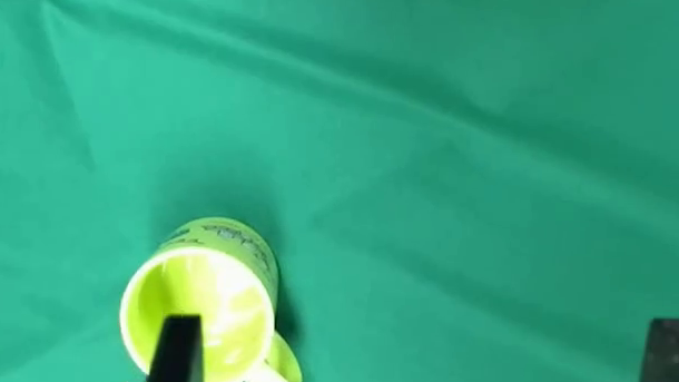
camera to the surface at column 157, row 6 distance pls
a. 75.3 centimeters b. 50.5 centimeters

b.

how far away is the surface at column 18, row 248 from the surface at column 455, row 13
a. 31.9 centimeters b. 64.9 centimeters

a.

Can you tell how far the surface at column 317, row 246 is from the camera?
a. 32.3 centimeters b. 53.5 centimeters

b.

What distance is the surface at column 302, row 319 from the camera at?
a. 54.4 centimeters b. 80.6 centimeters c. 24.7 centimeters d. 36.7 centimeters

a.

